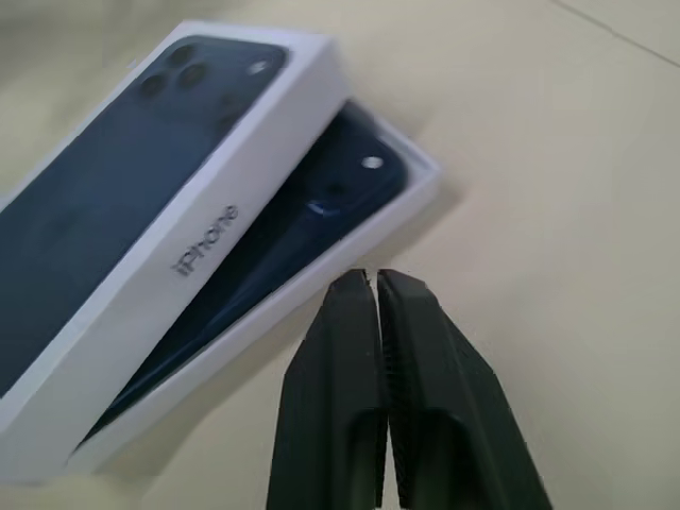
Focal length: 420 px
Prompt: Looking at this photo, what's the depth of the slim dark navy-blue smartphone near column 319, row 202 in metres?
Response: 0.142

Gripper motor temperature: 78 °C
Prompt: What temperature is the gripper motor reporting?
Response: The gripper motor is reporting 78 °C.

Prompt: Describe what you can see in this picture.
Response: A white phone box lid with a picture of a dark phone on it rests at an angle across an open white box bottom with a dark blue phone inside. They lie on a pale cream surface. The black jaws of a gripper reach in from the bottom edge.

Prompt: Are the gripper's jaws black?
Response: Yes, the gripper's jaws are black.

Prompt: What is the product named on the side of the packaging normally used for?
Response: It is used for making calls, sending messages, taking photos and running apps.

Prompt: Does the camera see the spot at pixel column 142, row 247 from a shorter distance than the shallow white rectangular cardboard box near column 425, row 186? (yes/no)
Response: Yes.

